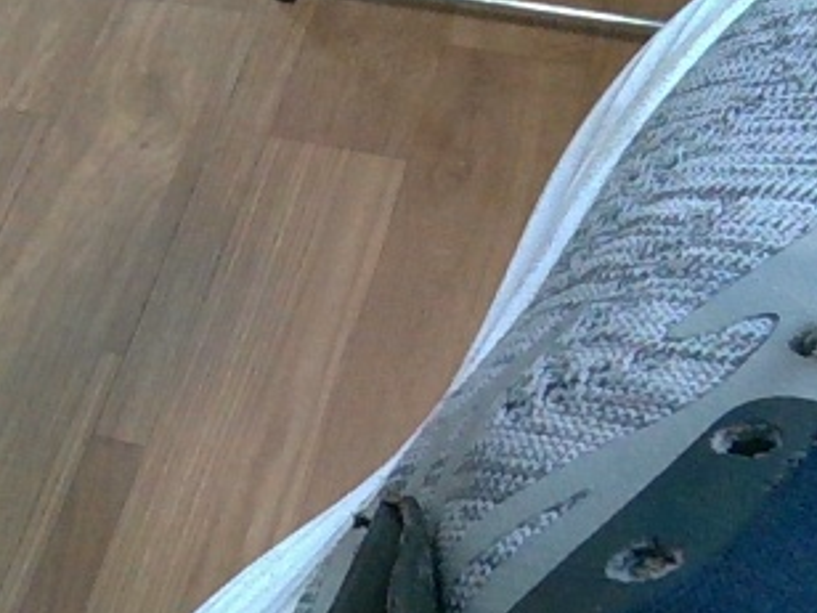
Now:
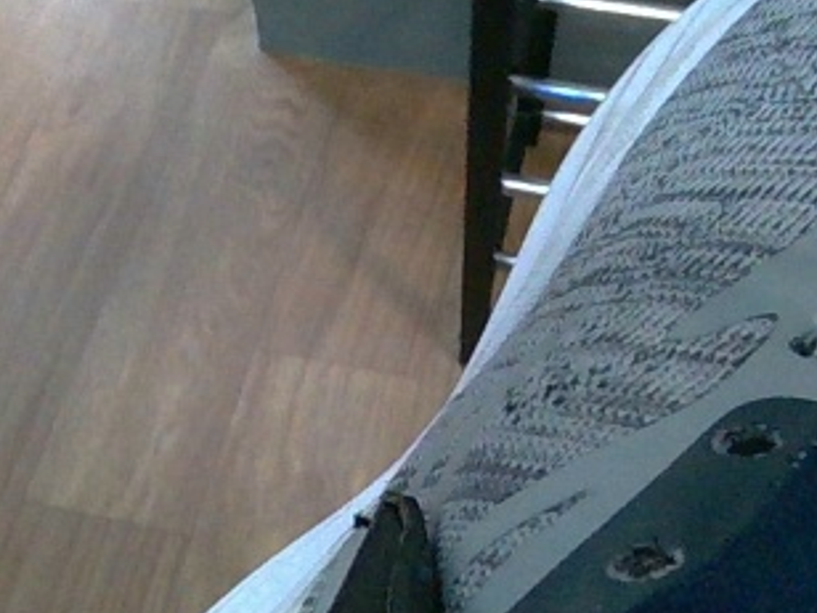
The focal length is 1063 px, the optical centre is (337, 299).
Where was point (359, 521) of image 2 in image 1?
on the gripper
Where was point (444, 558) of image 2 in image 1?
on the gripper
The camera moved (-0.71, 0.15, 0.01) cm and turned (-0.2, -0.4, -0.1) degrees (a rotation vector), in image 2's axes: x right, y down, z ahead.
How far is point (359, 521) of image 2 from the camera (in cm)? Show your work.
In image 1: it moves with the camera, so can't triangulate
Estimated depth ≈ 12.2 cm
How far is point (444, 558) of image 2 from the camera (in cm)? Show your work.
In image 1: it moves with the camera, so can't triangulate
Estimated depth ≈ 9.0 cm
